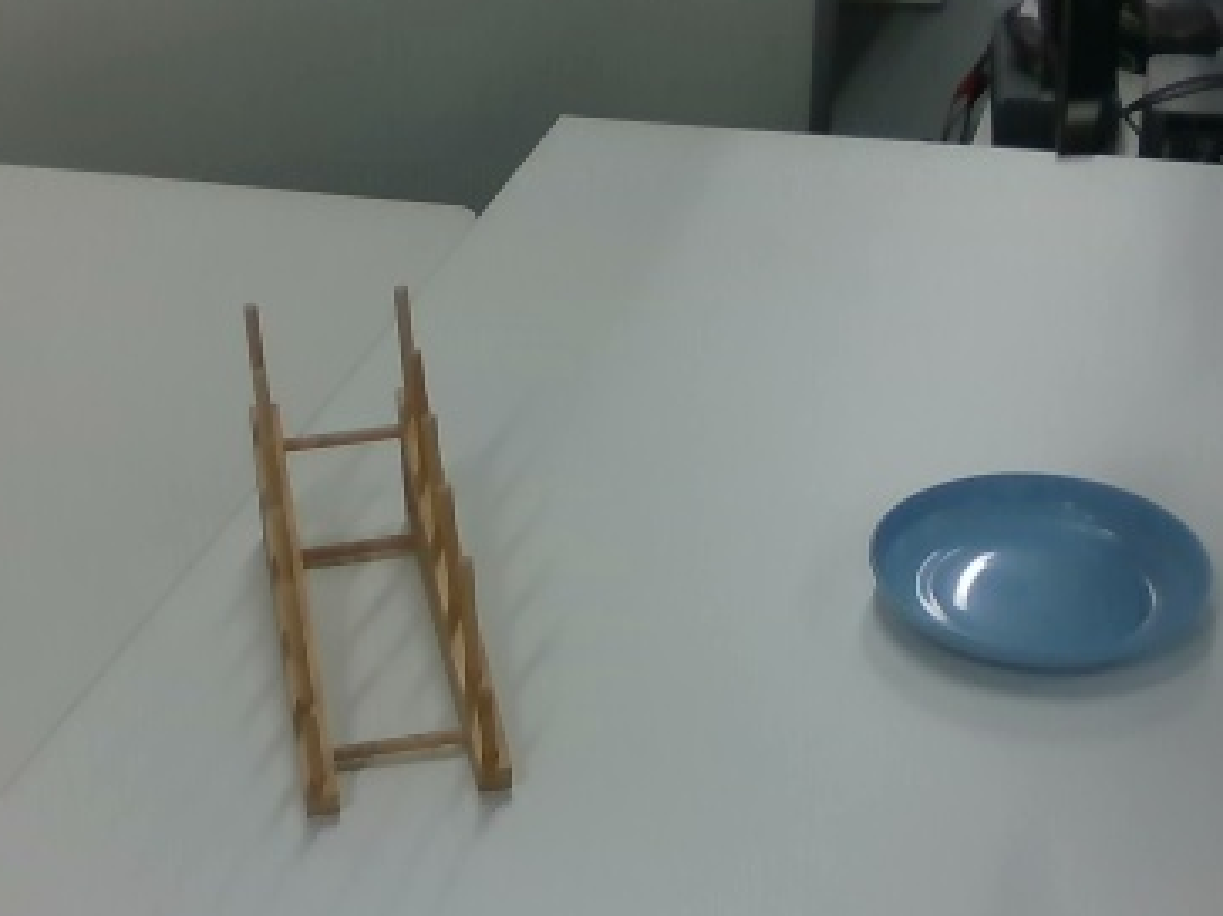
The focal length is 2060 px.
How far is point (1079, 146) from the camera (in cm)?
115.1
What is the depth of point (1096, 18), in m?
1.091
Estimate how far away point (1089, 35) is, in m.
1.096
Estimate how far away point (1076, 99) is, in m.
1.119
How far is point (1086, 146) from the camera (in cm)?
115.0
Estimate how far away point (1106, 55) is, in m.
1.101
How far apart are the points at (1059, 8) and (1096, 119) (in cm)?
6.4
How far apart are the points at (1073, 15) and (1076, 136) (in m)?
0.077
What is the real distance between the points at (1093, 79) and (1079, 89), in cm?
0.9
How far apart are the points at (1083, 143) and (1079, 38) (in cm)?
7.0
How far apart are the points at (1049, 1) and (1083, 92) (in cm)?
6.0
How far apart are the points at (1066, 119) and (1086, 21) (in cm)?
6.7
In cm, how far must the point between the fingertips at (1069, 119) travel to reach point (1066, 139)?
5.1
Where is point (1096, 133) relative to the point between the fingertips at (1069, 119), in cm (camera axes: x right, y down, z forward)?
0.0, 2.1, -4.8
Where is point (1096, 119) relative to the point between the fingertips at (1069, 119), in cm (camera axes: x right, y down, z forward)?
-0.1, 1.4, -5.3
